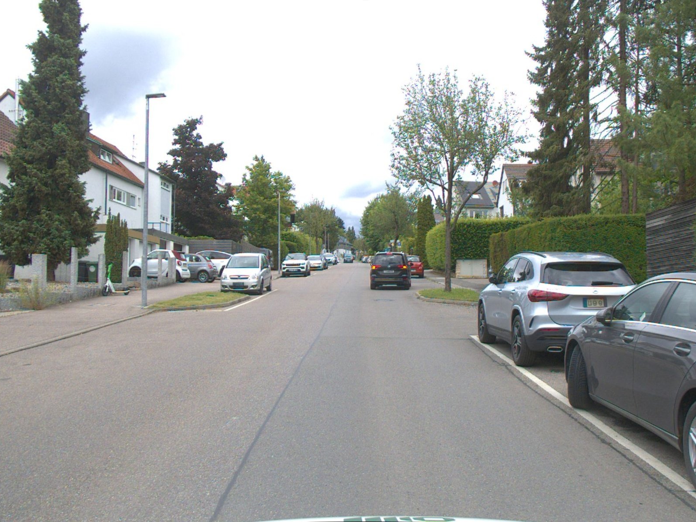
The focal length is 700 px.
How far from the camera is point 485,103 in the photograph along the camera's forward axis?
23032 mm

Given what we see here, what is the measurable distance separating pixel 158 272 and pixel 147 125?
14.8m

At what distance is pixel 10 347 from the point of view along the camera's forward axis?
12420 millimetres

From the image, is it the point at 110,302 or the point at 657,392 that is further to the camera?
the point at 110,302

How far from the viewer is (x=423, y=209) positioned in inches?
2975

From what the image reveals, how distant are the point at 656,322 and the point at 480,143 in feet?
57.3

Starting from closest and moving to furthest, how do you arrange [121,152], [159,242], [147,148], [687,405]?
[687,405], [147,148], [159,242], [121,152]

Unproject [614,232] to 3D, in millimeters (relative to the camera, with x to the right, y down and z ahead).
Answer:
(7680, -785, 20075)

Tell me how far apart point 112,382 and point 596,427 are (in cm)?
575

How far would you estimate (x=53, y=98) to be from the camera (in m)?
25.3

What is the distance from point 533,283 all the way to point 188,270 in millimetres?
28264

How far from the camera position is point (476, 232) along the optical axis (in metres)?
46.3

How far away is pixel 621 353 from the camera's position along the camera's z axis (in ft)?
19.9

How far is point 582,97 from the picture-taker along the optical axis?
25.6m

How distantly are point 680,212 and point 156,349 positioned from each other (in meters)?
10.1

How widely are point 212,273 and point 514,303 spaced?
29610 millimetres

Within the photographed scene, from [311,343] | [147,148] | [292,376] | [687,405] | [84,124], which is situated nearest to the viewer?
[687,405]

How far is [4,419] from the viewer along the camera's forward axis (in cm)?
703

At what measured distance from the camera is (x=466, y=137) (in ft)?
74.4

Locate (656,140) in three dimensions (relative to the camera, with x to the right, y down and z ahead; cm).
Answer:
(877, -328, 1979)

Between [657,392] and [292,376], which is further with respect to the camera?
[292,376]

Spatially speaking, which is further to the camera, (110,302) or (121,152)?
(121,152)

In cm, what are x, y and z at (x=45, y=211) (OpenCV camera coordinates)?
(-1051, -166, 2468)
